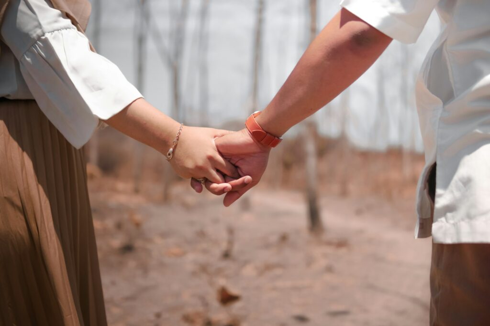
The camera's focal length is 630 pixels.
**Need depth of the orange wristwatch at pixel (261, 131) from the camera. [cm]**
98.3 cm.

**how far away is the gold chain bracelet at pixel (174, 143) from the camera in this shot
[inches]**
39.5 in.

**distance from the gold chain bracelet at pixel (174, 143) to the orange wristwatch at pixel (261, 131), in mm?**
140 mm.

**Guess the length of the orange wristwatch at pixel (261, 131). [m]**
0.063 m.

